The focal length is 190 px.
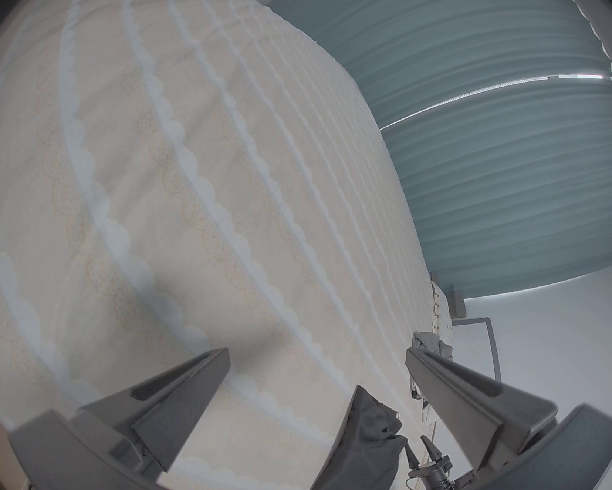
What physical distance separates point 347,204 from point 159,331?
12.93 inches

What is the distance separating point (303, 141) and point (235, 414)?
33.9 centimetres

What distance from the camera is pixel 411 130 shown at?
3.800 feet

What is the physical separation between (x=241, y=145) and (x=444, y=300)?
1.554 meters

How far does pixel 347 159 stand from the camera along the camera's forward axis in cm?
40.9

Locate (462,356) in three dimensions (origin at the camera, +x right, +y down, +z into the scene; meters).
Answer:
(1.143, 0.796, 0.999)

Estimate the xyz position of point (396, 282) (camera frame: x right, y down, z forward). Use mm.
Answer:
(259, 106, 505)

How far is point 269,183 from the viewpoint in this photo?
0.207 metres

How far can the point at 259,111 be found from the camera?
0.712 feet

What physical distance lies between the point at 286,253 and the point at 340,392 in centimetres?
19.8

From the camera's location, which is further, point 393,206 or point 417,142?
point 417,142

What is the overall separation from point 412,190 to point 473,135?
61.8 cm

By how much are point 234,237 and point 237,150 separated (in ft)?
0.299

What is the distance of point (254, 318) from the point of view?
0.506ft

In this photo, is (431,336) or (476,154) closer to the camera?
(431,336)

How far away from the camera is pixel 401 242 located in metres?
0.667

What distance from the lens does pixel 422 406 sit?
23.02 inches

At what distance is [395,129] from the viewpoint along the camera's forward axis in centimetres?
121.0

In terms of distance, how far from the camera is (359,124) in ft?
2.077

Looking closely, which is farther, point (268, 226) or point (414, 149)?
point (414, 149)

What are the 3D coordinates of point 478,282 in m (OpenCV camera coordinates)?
(1.595, 0.321, 1.357)

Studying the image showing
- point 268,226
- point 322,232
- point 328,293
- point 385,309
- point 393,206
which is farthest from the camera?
point 393,206

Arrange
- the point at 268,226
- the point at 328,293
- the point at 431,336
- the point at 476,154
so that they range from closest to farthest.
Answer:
the point at 268,226, the point at 328,293, the point at 431,336, the point at 476,154
